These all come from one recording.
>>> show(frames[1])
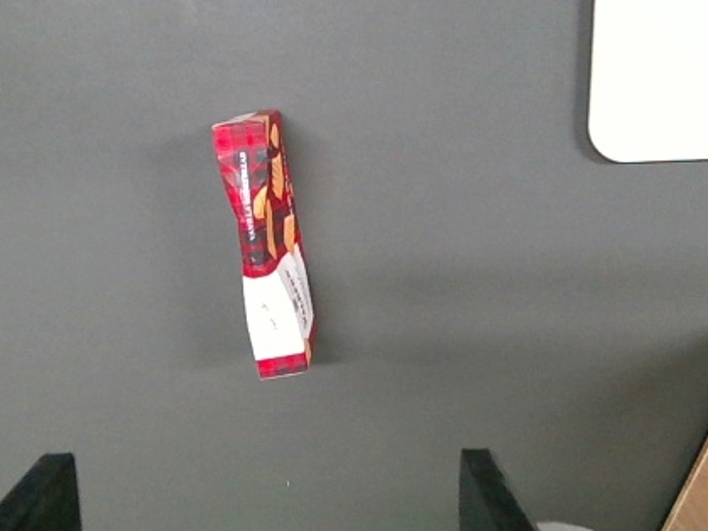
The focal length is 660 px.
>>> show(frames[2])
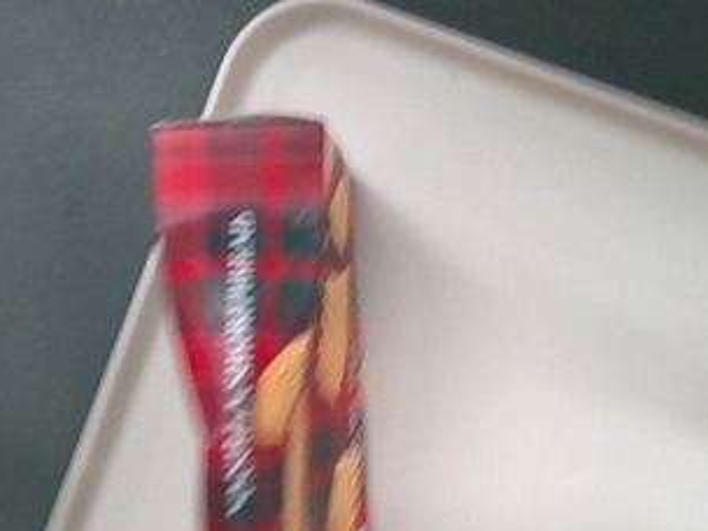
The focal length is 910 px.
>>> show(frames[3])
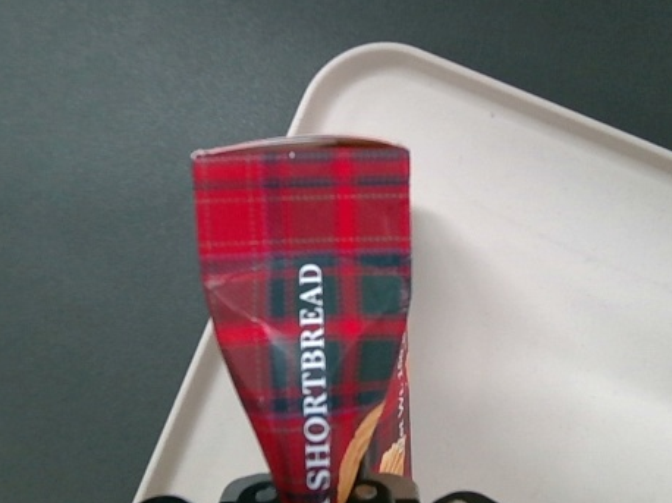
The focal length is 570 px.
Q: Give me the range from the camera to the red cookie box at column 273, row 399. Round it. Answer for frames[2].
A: About 20 centimeters
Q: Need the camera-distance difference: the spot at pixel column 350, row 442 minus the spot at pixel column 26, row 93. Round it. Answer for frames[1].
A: About 10 centimeters
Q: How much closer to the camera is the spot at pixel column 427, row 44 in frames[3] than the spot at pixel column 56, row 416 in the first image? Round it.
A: 42 centimeters
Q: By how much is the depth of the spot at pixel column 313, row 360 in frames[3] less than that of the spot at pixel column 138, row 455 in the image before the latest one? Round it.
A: 21 centimeters
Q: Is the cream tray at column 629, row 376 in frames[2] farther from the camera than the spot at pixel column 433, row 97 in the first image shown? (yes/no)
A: No
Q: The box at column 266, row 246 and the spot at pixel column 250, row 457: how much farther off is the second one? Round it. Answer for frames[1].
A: About 15 centimeters
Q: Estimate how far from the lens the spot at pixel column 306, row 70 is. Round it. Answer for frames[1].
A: About 58 centimeters
